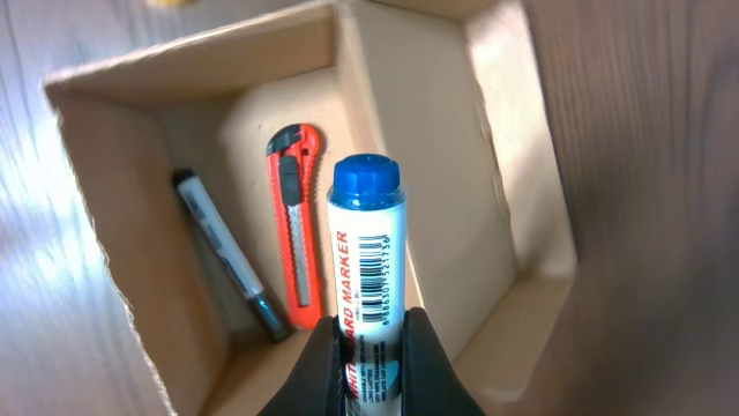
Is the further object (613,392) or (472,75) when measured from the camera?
(613,392)

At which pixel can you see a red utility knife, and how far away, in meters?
[296, 231], 0.274 meters

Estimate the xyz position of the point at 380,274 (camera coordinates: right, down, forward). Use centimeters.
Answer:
(0.3, 1.4, 7.6)

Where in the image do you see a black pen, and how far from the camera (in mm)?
[225,260], 267 mm

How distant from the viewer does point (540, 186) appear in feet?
0.935

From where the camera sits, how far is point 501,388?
18.9cm

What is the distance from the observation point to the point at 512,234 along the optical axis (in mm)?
295

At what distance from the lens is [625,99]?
11.42 inches

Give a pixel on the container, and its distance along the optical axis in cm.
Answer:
(514, 162), 28.0 cm

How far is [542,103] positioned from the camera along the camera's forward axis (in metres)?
0.260

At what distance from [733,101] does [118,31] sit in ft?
1.531

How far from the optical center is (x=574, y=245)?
302mm

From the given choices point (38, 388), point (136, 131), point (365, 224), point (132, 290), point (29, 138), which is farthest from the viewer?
point (38, 388)

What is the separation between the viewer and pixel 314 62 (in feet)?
0.800

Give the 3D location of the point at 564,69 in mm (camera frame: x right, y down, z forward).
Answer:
(151, -104, 283)

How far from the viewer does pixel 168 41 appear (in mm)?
255

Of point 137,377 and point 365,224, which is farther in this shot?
point 137,377

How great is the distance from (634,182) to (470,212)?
0.525 feet

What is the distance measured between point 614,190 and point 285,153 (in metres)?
0.261

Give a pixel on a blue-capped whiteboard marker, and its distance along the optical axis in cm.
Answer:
(367, 250), 7.4 cm

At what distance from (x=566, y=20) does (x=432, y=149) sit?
168 mm
